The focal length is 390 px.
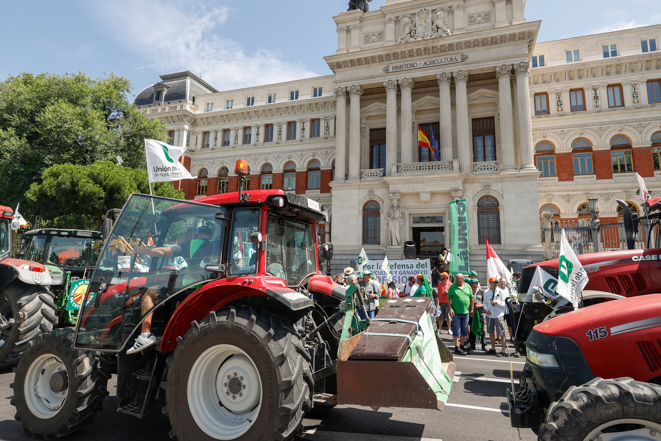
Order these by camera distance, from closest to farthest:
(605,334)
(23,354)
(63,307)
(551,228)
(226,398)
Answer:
(605,334), (226,398), (23,354), (63,307), (551,228)

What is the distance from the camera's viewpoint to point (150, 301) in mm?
4261

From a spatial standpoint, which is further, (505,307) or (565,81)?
(565,81)

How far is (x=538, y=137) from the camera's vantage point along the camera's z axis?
2640 cm

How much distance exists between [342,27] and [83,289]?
2536cm

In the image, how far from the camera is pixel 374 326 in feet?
12.2

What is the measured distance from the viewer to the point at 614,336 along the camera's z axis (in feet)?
9.39

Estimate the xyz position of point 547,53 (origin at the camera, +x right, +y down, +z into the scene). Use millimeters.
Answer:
(15642, -12032, 26837)

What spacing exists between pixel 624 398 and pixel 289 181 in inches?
1255

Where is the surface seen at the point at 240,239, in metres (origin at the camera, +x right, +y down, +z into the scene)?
(-0.94, 0.19, 4.24)

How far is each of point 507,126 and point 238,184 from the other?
22938 mm

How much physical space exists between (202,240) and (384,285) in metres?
10.2

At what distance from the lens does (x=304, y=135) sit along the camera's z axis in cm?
3334

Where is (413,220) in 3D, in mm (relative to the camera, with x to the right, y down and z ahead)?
(5428, -63, 25129)

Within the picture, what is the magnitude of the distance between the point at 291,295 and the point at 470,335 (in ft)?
26.2

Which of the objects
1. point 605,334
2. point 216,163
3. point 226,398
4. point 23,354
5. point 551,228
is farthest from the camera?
point 216,163

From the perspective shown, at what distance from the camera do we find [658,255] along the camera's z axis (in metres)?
6.30

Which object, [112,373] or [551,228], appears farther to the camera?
[551,228]

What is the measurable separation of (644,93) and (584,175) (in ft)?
21.2

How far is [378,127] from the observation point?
29118 millimetres

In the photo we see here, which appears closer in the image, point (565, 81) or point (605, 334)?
point (605, 334)

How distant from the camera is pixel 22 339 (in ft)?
22.3

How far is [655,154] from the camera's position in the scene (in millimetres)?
23719
